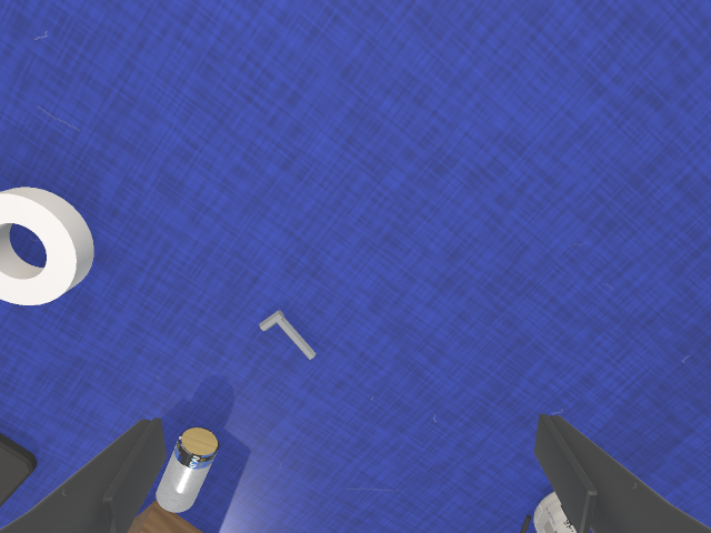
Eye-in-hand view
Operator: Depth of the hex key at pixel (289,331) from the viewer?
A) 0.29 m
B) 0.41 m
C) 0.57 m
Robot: A
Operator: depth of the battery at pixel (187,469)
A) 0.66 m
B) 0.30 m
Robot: B
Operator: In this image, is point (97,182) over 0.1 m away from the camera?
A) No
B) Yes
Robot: B
